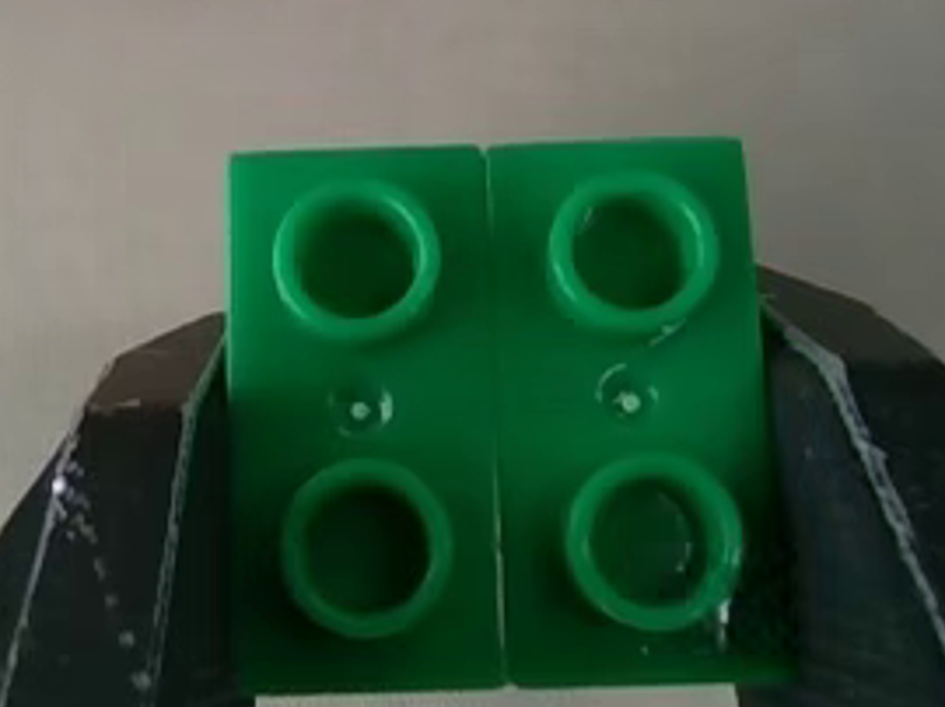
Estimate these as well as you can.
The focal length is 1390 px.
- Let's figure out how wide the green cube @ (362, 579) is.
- The green cube @ (362, 579) is roughly 1.6 centimeters across.
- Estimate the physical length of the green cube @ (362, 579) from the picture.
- Tip to tip, the green cube @ (362, 579) measures about 3.3 centimeters.
